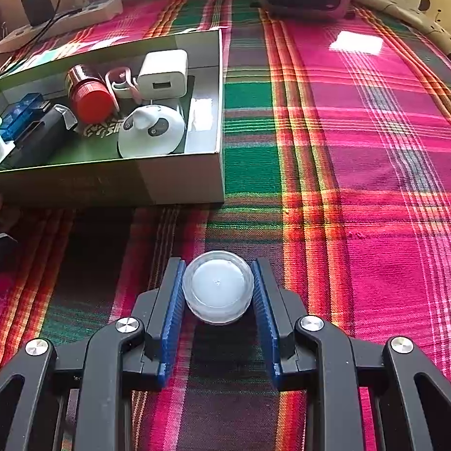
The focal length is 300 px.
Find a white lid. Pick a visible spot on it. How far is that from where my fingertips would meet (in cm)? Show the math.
Where the fingertips would meet: pixel (217, 274), depth: about 12.9 cm
White lid: pixel (218, 279), depth: about 11.1 cm
Forward = object depth - fingertip depth = 11.1 - 12.9 = -1.8 cm
Right of the fingertips: about 0.0 cm
Down from the fingertips: about -0.3 cm
Total distance = sqrt(forward^2 + right^2 + down^2) = sqrt((-1.8)^2 + 0.0^2 + (-0.3)^2) = 1.8 cm
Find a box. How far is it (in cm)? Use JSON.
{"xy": [84, 173], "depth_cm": 14.0}
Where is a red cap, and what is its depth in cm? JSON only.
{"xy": [93, 102], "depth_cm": 19.7}
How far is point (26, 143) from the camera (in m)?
0.176
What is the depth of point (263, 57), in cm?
25.5
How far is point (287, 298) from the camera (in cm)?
9.0
